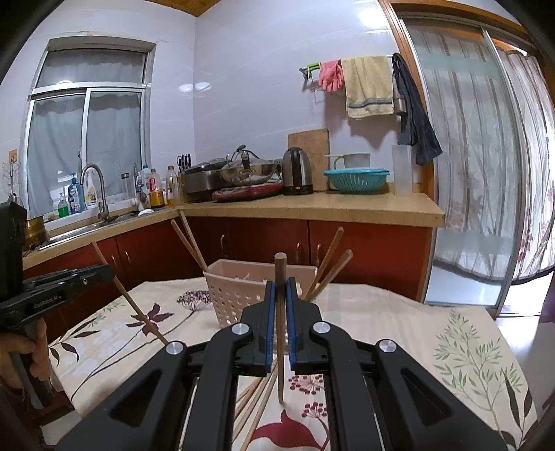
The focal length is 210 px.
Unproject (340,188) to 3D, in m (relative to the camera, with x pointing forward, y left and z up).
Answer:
(0.902, -0.270, 0.203)

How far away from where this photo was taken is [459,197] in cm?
90.9

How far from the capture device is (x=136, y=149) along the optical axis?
1.38m

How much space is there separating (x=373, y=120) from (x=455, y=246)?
0.90 metres

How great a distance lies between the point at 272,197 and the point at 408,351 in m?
0.85

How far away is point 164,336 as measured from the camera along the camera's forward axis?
0.37 meters

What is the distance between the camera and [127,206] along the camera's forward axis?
120.6cm

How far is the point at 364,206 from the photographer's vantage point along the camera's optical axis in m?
0.58

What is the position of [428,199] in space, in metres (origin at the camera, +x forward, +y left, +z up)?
(0.663, -0.572, 0.133)

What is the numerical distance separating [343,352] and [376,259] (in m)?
0.57

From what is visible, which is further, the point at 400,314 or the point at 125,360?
the point at 400,314

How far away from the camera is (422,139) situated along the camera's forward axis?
734mm

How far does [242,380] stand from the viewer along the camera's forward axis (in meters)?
0.27

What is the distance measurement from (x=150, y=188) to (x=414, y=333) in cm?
154.0

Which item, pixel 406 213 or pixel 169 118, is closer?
pixel 406 213

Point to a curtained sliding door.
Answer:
(486, 173)

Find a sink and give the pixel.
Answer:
(87, 228)

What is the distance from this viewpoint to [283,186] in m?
1.03

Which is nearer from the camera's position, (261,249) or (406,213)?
(406,213)
